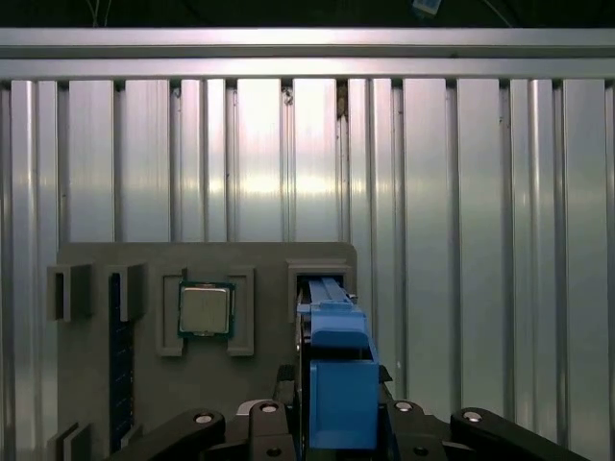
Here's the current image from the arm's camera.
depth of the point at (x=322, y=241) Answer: Depth: 273 mm.
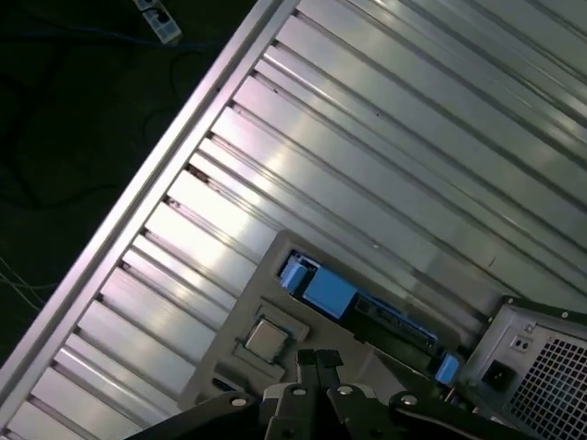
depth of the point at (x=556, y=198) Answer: Depth: 391 mm.
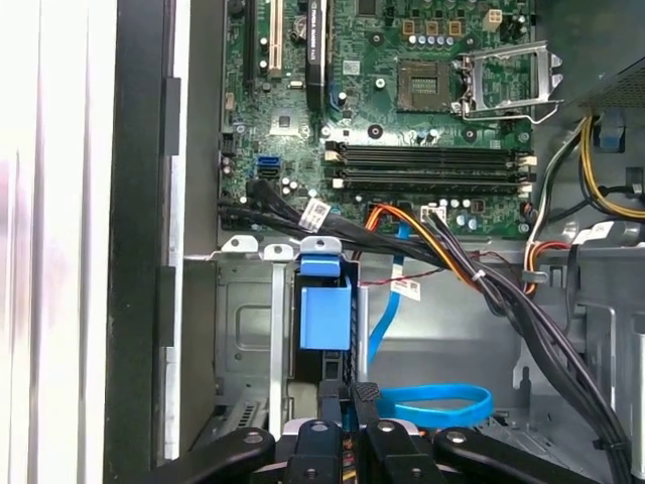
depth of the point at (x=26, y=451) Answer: Depth: 322 mm.
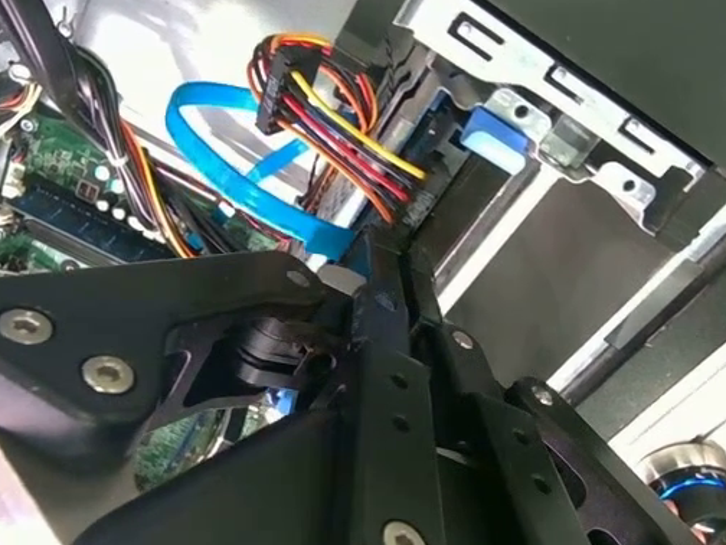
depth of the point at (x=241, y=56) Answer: Depth: 289 mm.
